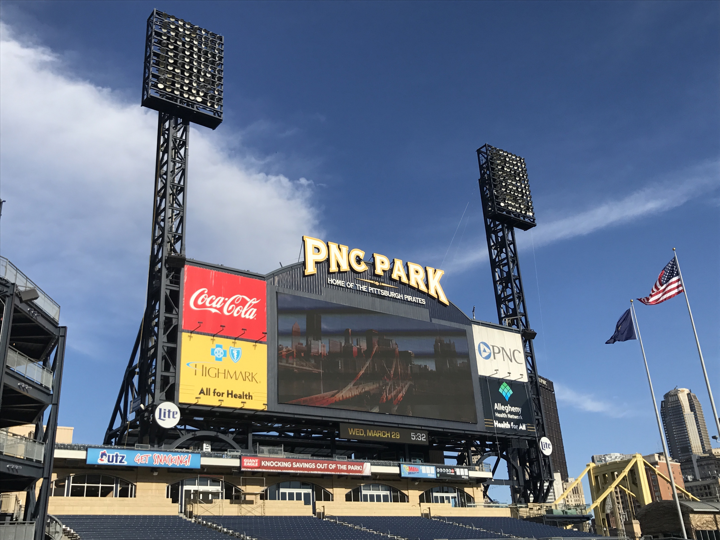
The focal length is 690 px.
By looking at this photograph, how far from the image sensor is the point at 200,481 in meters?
39.7

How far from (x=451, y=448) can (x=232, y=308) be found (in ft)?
71.4

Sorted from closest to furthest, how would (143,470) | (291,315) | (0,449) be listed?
(0,449)
(143,470)
(291,315)

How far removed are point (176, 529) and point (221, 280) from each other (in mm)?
15312

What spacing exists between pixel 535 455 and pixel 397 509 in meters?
14.8

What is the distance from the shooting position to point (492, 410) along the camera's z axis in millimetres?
52438

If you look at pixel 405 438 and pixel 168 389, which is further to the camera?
pixel 405 438

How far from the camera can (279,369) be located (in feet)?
141

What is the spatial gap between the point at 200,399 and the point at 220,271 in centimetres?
844

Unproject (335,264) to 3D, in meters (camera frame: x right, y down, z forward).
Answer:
(-1.73, -0.36, 48.75)

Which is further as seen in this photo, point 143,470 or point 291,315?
point 291,315

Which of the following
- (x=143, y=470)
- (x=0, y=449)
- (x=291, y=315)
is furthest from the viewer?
(x=291, y=315)

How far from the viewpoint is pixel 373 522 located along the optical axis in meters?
42.2

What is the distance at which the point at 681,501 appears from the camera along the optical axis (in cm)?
5166

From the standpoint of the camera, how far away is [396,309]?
167 feet

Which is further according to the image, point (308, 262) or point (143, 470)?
point (308, 262)

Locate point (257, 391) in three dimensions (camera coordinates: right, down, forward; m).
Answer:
(-6.23, 7.37, 41.66)

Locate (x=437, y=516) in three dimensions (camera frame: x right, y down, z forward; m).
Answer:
(5.32, 16.95, 47.34)

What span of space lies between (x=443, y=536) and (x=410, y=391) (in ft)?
35.9

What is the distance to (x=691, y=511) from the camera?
1919 inches

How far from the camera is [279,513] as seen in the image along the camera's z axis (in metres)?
41.1

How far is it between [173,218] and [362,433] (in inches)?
742

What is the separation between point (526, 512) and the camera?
53.6 m
